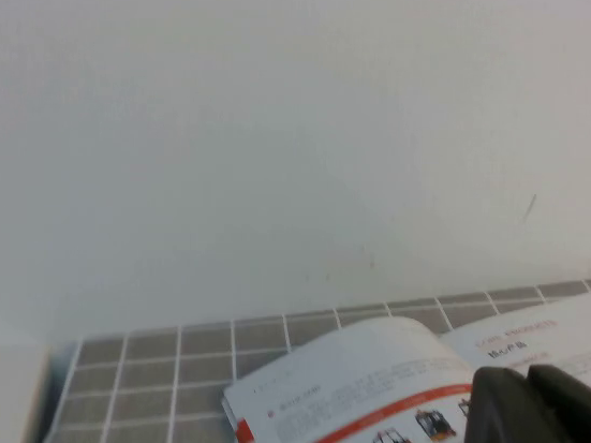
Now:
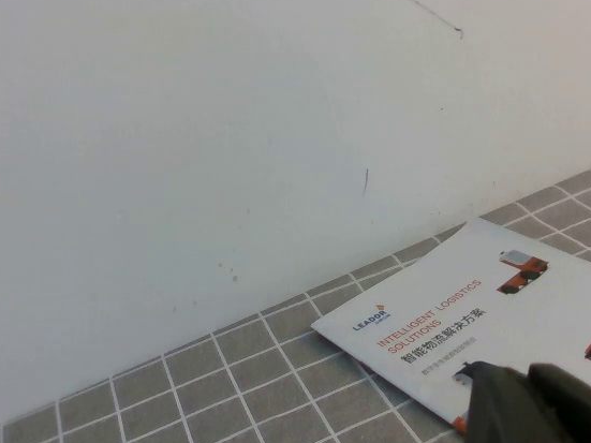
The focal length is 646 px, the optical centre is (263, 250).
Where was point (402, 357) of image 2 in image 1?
hidden
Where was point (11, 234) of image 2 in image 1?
[190, 161]
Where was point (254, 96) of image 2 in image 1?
[449, 89]
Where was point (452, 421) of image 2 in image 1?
out of view
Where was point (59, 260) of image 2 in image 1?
[222, 197]
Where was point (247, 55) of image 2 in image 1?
[455, 47]
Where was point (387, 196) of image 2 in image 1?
[549, 227]
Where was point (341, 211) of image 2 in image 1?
[498, 228]
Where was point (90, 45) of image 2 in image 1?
[314, 3]
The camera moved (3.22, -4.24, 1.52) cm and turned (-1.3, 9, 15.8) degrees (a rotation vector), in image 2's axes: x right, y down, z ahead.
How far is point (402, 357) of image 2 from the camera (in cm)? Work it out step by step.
Same point in image 1: hidden, so can't triangulate
Depth ~ 52.1 cm
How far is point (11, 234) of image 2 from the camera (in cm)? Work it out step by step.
Same point in image 1: (190, 161)
Lens distortion: small
Corrected for the turn = (190, 161) rotated by (1.3, -9, -15.8) degrees = (61, 181)
Shift in y = 181 - 234 = -53 px
Pixels from centre = 181 - 250 = -69 px
Depth = (focal length * move down - pixels from centre * move ahead) / shift = (646 * (-4.24) - (-69) * 1.52) / (-53) = (-2739.04 - (-104.88)) / (-53) = -2634.16 / (-53) = 49.7 cm
